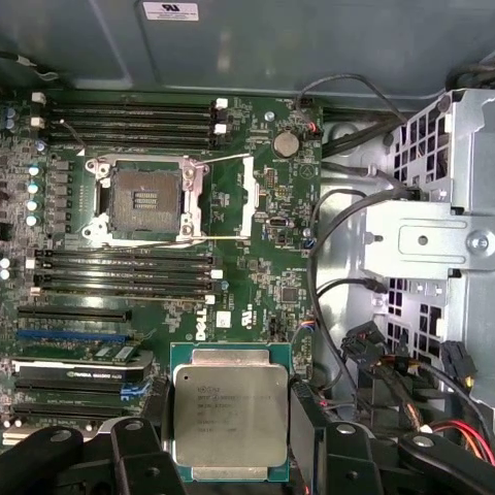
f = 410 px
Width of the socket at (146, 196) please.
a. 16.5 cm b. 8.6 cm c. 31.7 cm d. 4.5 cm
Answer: b
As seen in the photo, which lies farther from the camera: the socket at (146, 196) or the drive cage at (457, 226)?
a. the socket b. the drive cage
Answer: a
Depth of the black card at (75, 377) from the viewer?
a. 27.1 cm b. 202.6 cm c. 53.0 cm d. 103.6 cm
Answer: a
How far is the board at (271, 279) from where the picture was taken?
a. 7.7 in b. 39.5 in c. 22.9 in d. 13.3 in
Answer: d
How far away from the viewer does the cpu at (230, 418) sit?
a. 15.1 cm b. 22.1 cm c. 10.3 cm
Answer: a
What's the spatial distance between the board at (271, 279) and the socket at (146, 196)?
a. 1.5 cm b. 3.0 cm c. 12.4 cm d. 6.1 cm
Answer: c
